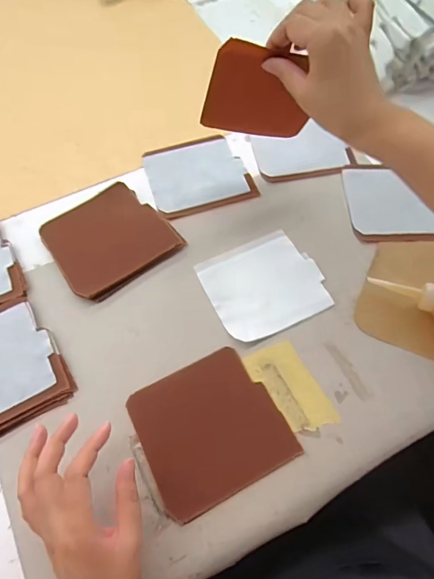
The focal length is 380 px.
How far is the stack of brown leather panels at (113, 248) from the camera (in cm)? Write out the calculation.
Opposite edges: (65, 280), (164, 217)
Real size ~ 14.6 cm
Size in pixels = sqrt((164 - 65)**2 + (280 - 217)**2) = 117 px
Distance from the camera = focal length * real size / size in pixels = 380 * 14.6 / 117 = 47.4 cm
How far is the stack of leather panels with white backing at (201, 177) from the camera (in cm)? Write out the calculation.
Opposite edges: (150, 189), (243, 163)
Real size ~ 13.6 cm
Size in pixels = sqrt((243 - 150)**2 + (189 - 163)**2) = 97 px
Distance from the camera = focal length * real size / size in pixels = 380 * 13.6 / 97 = 53.3 cm
